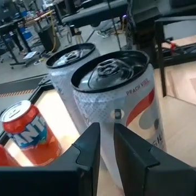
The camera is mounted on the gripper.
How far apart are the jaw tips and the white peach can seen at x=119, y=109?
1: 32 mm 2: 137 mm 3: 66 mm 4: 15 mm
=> 4
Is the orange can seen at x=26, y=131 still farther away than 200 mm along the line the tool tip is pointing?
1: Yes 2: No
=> 2
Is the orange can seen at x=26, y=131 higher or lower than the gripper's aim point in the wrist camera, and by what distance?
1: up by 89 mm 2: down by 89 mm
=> 2
